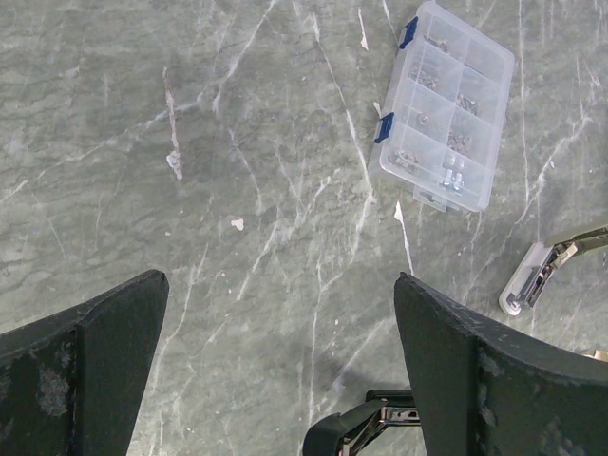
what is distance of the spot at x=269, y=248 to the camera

~39.0 cm

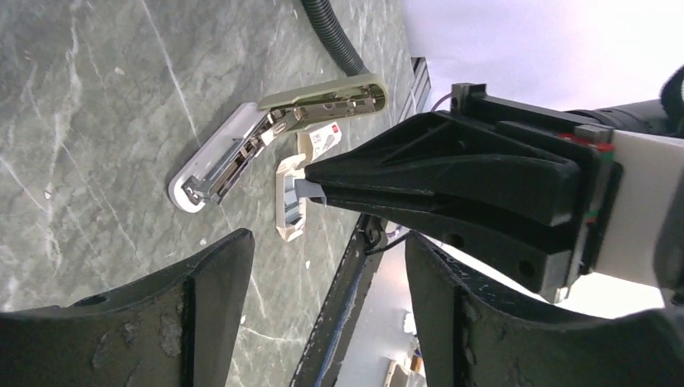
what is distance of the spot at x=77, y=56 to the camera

~18.8 cm

